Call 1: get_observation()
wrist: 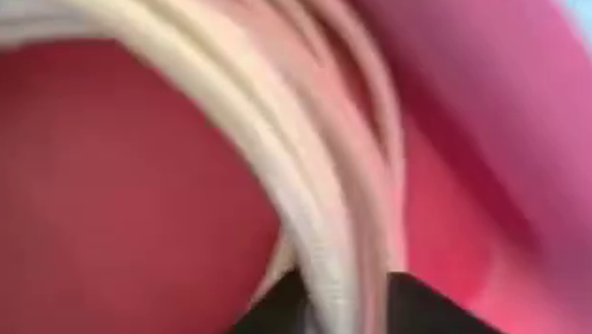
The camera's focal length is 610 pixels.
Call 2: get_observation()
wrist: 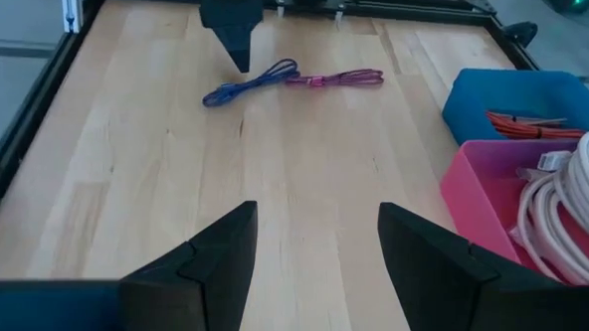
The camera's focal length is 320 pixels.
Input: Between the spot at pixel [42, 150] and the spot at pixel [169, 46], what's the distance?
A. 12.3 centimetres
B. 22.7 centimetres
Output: B.
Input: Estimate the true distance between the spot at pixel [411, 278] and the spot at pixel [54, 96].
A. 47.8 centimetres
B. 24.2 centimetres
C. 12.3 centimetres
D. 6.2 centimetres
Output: A.
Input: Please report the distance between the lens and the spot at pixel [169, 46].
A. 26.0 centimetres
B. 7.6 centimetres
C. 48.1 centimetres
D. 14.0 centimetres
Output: C.
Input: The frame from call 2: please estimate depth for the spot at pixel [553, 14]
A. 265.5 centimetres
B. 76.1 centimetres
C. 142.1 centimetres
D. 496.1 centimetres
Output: A.
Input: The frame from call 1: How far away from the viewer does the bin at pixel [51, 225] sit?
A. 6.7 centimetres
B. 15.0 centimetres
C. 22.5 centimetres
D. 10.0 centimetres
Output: B.
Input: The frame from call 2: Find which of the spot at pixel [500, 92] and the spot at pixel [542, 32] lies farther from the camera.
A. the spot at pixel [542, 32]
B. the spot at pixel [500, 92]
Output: A.
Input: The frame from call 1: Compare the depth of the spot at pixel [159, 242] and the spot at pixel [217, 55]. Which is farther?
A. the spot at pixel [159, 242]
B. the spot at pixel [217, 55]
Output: A.
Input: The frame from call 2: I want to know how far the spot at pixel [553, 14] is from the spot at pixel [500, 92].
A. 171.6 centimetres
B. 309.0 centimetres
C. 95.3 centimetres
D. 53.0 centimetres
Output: B.
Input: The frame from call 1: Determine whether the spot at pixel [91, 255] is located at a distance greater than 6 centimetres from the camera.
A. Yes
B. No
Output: A.
